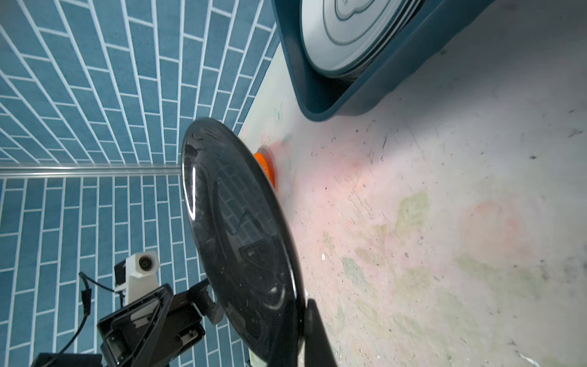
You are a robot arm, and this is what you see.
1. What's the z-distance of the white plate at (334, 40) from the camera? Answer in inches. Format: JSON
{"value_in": 9.4}
